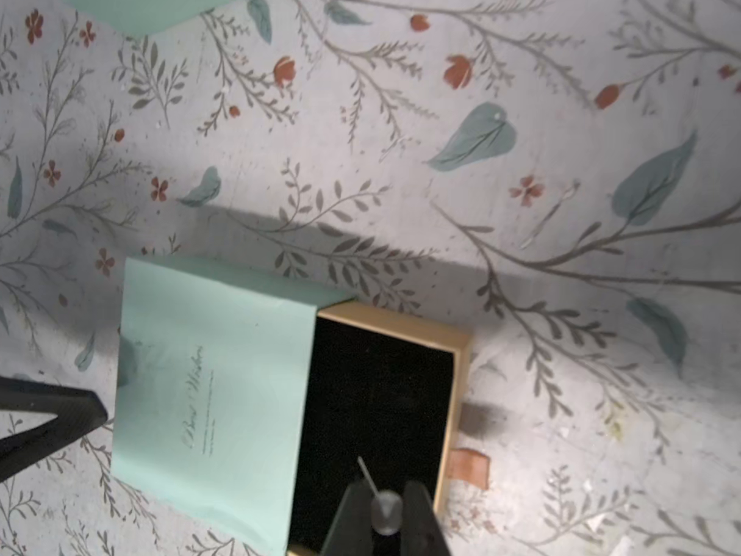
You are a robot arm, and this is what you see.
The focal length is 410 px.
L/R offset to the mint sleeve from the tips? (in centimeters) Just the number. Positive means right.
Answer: -7.0
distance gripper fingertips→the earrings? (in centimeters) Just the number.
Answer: 1.3
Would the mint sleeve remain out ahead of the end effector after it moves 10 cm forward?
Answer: No
